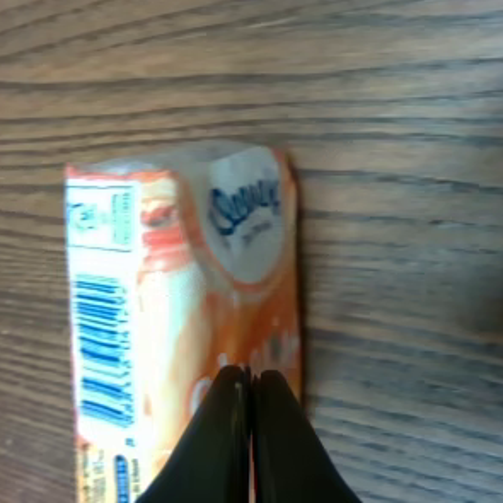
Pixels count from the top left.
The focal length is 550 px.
From the viewpoint of this photo, the barcode seen at 99,297 is nine centimetres away.
